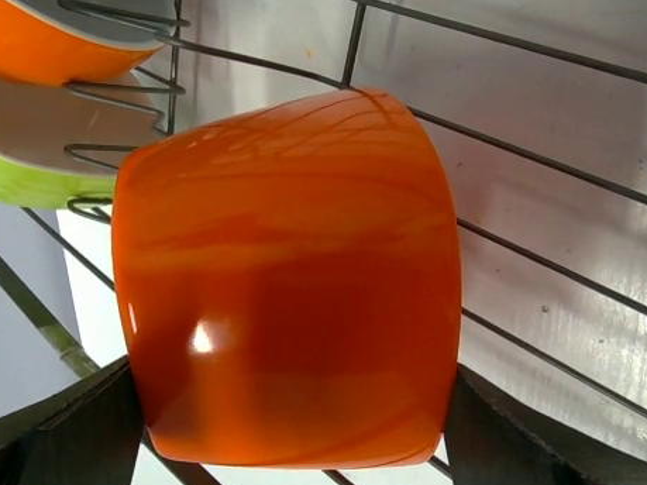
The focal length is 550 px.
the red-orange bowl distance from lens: 0.114 metres
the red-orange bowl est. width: 0.074 metres
